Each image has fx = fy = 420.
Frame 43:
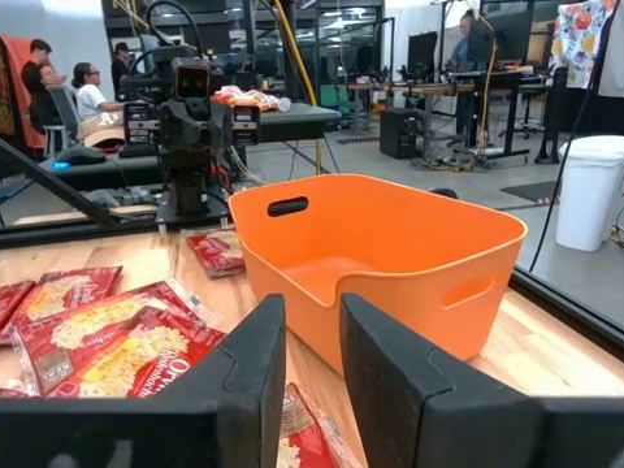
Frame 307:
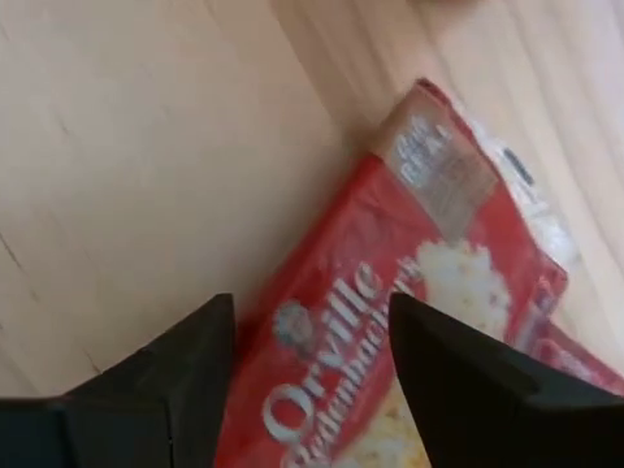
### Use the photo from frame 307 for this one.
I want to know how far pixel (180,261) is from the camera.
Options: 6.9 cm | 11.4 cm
11.4 cm

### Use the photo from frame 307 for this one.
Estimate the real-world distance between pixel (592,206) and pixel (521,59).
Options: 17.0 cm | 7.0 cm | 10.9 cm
7.0 cm

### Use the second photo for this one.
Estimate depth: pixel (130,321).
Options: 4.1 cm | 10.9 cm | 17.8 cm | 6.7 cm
10.9 cm

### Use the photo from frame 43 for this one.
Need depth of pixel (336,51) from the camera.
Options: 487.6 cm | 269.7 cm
487.6 cm

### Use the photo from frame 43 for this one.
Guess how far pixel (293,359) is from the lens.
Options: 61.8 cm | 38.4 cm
38.4 cm

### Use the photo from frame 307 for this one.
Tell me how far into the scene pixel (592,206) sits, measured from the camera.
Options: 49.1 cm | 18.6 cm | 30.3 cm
18.6 cm

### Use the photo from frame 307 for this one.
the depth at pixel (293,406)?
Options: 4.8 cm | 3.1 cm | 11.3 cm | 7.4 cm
11.3 cm

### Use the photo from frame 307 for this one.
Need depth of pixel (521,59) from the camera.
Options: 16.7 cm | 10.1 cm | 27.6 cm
16.7 cm

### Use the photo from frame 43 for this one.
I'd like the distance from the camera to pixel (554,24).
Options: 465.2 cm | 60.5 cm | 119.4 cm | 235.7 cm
465.2 cm

